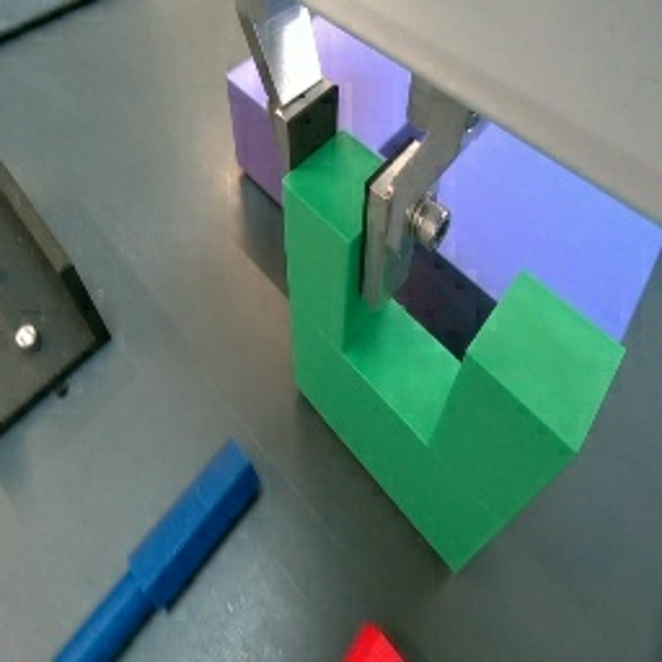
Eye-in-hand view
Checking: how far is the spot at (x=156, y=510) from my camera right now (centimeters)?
18.5 centimeters
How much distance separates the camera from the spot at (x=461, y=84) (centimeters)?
7.3 centimeters
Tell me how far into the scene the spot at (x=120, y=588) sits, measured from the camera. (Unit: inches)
6.2 inches
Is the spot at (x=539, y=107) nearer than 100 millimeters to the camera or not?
yes
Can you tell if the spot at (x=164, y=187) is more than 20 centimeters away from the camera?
yes
